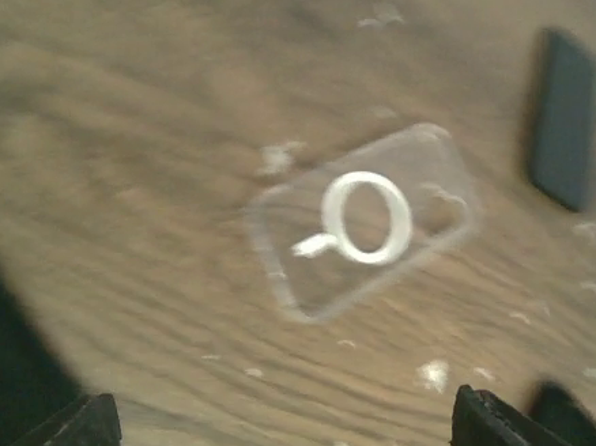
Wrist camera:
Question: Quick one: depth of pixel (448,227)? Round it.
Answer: It's roughly 35 cm from the lens.

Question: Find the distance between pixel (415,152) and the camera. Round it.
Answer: The camera is 35 cm from pixel (415,152).

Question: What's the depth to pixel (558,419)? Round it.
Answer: 37 cm from the camera.

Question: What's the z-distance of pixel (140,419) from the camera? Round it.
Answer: I'd estimate 24 cm.

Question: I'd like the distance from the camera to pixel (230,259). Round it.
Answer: That's 28 cm.

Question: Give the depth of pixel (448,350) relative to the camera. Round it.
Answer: Close to 34 cm.

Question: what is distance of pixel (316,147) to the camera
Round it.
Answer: Close to 31 cm.

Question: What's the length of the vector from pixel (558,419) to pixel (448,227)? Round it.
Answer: About 16 cm apart.

